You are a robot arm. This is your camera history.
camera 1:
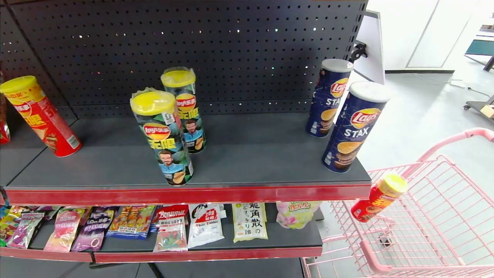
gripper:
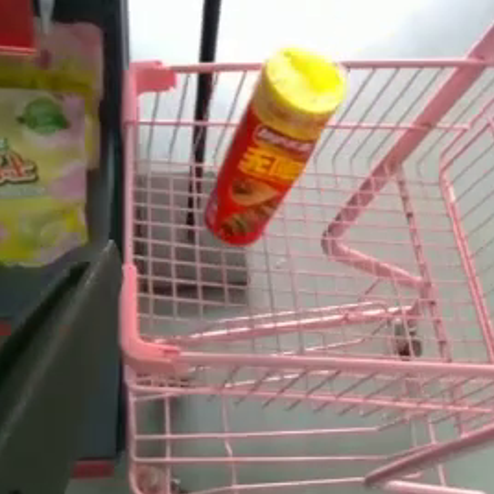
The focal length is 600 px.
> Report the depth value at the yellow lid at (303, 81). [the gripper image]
Approximately 0.477 m
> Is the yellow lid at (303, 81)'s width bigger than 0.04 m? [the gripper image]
Yes
